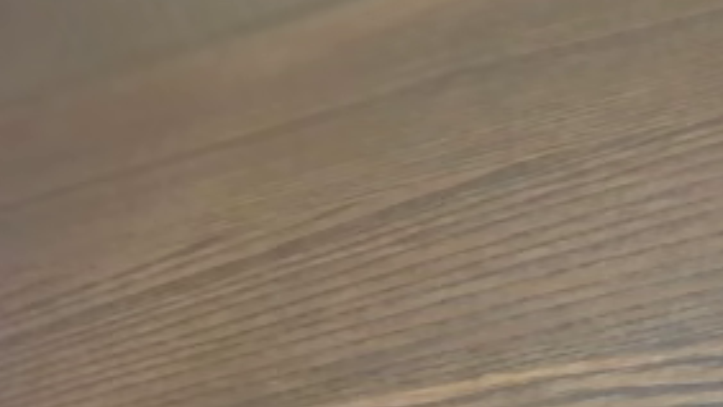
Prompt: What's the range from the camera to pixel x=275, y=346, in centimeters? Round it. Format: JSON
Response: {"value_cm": 35}

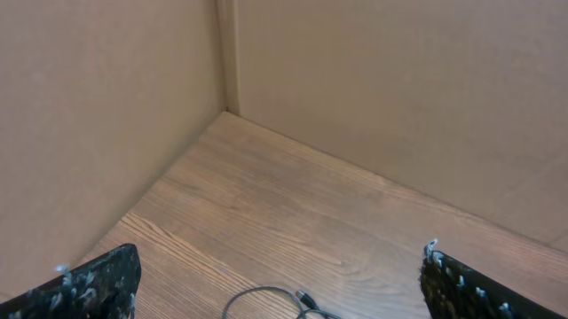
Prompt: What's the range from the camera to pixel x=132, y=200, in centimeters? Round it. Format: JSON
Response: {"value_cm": 67}

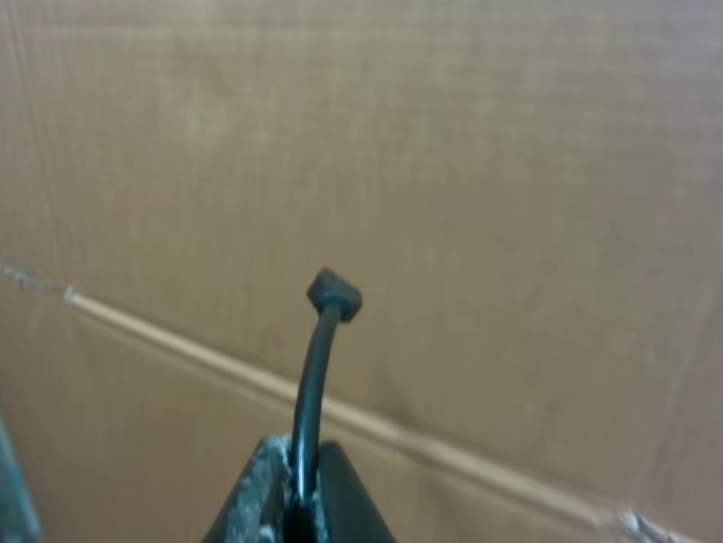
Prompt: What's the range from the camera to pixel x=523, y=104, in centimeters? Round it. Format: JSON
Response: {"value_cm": 19}

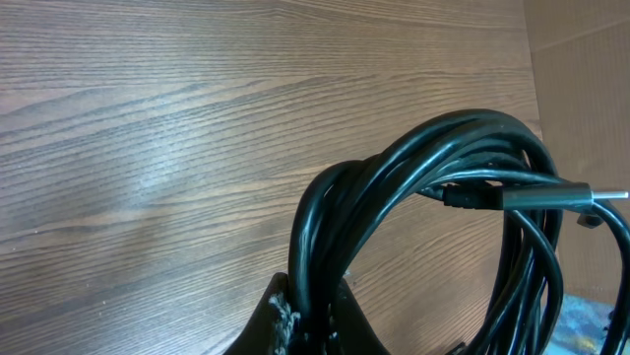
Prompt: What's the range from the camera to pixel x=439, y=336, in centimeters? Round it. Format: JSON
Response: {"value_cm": 55}

